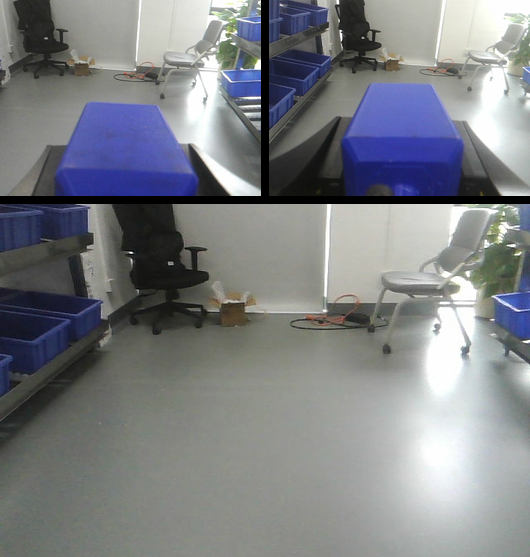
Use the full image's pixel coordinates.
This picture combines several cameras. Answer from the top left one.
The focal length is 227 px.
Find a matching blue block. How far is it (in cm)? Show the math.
Location: (122, 147)
Edges: (62, 159), (188, 159)
Apparent span = 188 - 62 = 126 px
Real span: about 4.2 cm
Distance = focal length * real span / apparent span = 227 * 4.2 / 126 = 7.6 cm
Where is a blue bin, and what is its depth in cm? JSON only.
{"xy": [245, 83], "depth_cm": 187.7}
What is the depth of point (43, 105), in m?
2.33
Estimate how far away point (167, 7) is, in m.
2.92
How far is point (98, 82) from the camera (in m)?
2.90
